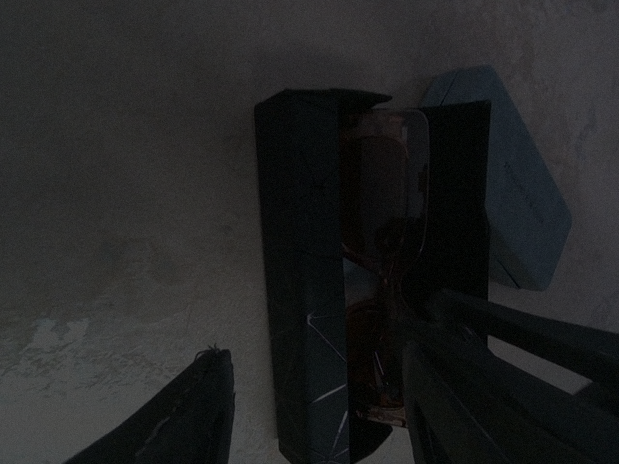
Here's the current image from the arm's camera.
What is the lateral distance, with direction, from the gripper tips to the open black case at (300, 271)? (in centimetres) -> Left by 0.6 centimeters.
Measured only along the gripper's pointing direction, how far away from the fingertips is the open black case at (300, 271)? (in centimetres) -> 5.3 centimeters.
